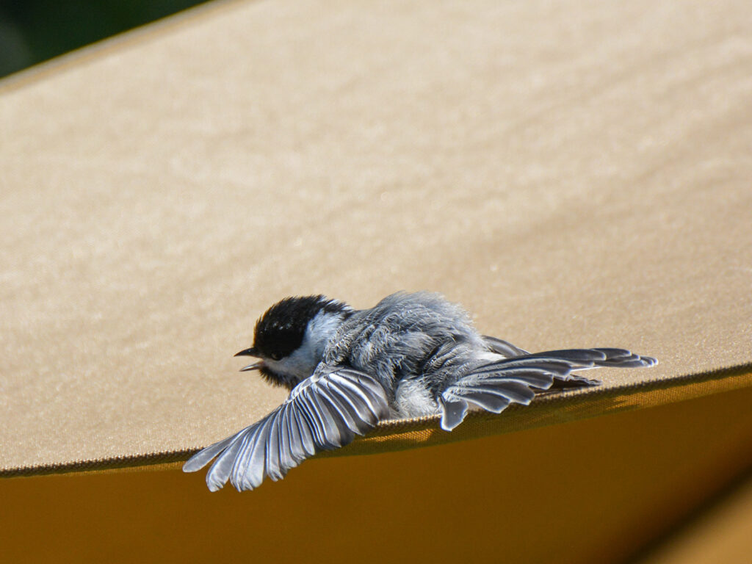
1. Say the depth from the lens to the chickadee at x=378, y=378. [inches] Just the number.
13.7
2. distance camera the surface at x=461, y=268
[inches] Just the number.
17.9
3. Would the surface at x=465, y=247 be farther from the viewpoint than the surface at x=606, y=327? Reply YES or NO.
YES.
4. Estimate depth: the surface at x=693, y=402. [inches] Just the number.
12.5
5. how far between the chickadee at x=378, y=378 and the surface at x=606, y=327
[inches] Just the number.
3.2
